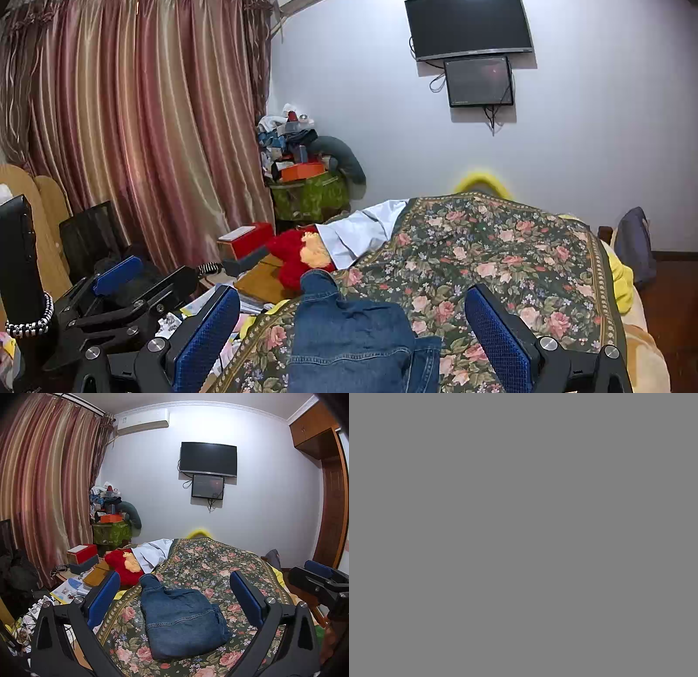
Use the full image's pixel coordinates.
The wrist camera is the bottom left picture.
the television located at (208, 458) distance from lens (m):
1.50
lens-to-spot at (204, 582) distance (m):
0.64
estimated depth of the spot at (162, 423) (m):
1.46
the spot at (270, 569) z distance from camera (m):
0.71
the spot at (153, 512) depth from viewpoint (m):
1.88
